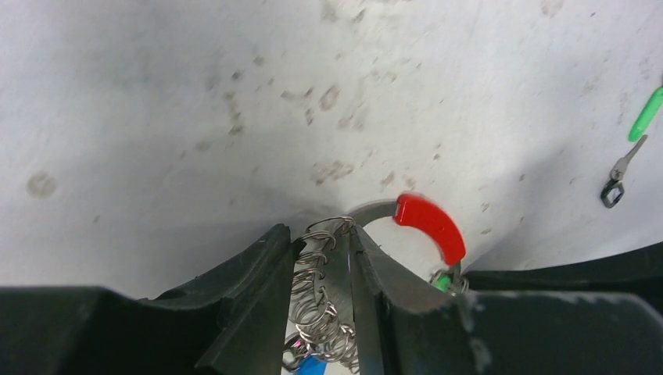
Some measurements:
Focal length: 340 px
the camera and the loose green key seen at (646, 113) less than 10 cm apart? No.
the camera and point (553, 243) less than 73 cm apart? Yes.
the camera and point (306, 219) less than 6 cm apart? No.
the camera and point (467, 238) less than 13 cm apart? No.
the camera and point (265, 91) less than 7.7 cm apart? No.
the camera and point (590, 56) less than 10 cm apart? No.
